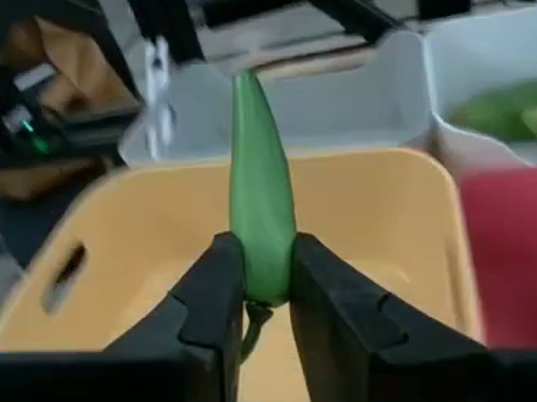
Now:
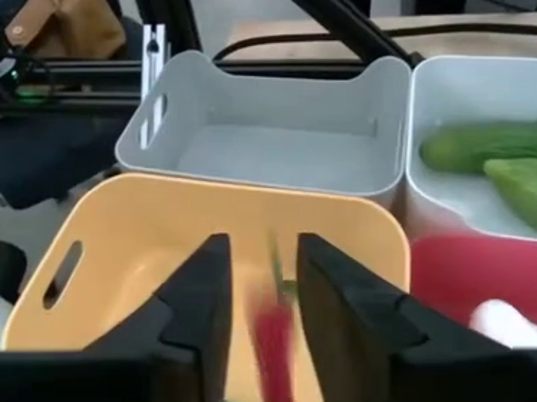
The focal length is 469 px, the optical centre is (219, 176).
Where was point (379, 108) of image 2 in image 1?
[398, 90]
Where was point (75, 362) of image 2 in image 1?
on the gripper
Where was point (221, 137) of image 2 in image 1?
hidden
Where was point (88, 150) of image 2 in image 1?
hidden
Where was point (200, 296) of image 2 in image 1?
on the gripper
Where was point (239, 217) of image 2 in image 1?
hidden
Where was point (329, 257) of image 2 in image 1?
on the gripper
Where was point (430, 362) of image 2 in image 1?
on the gripper
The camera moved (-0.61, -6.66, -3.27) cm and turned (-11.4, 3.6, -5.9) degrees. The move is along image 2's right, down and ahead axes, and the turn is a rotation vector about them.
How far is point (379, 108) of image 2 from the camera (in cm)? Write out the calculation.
In image 1: (398, 90)
Lens distortion: small
Corrected for the turn = (398, 90) rotated by (11.4, -3.6, 5.9) degrees = (387, 10)
Parallax in y = 10 - 108 = -98 px
Pixels from centre = 10 - 176 = -166 px
Depth = (focal length · move down - pixels from centre · move ahead) / parallax = (469 · (-6.66) - (-166) · (-3.27)) / (-98) = (-3123.54 - 542.82) / (-98) = -3666.36 / (-98) = 37.4 cm
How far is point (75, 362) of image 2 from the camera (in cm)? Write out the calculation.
In image 1: it moves with the camera, so can't triangulate
Depth ≈ 3.5 cm
